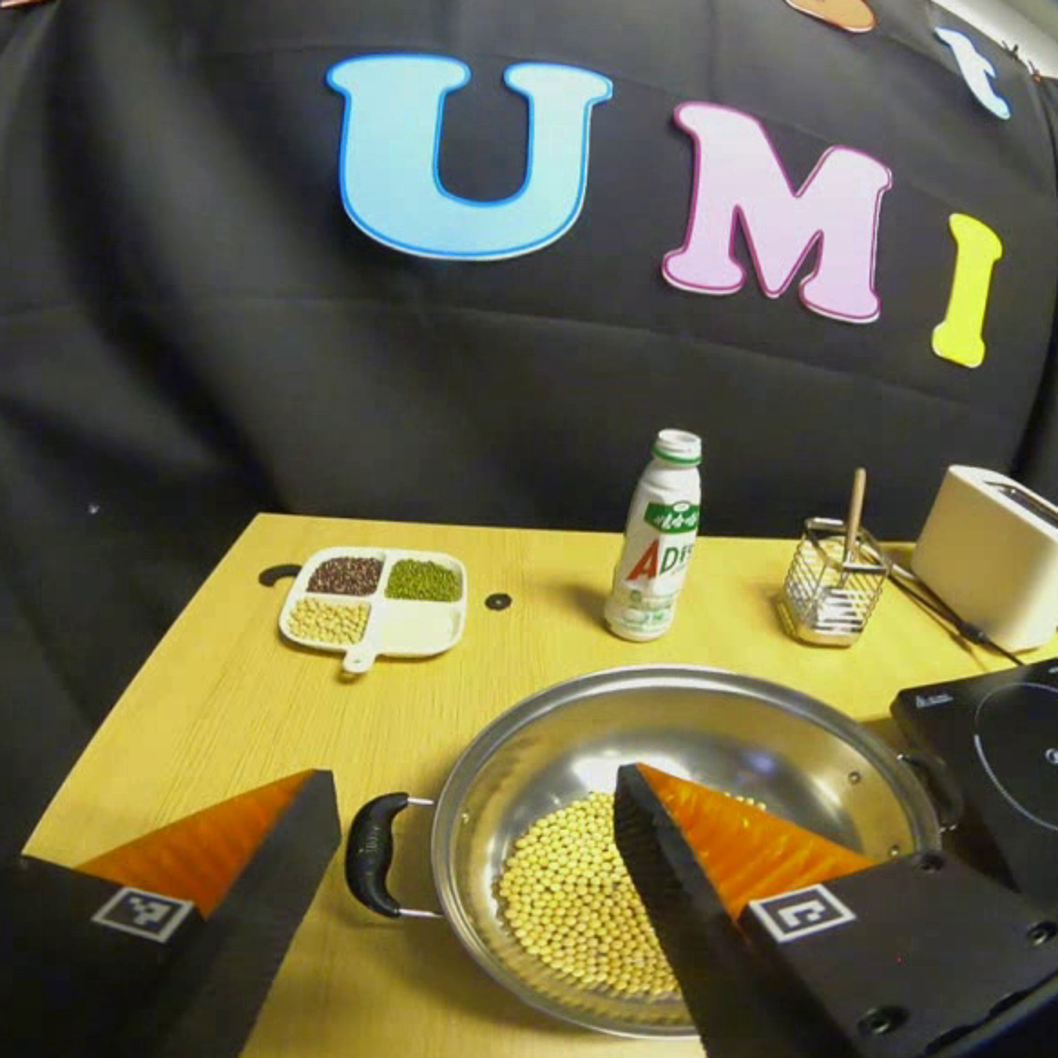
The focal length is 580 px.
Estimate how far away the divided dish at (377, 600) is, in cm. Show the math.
Physical span ≈ 16.1 cm
Opposite edges: (283, 607), (464, 617)
Span in pixels = √((464 − 283)² + (617 − 607)²) = 181 px
Distance from the camera = focal length × physical span / span in pixels = 580 × 16.1 / 181 = 51.6 cm
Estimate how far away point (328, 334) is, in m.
0.630
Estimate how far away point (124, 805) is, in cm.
28.0
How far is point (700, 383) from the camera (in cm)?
70.7
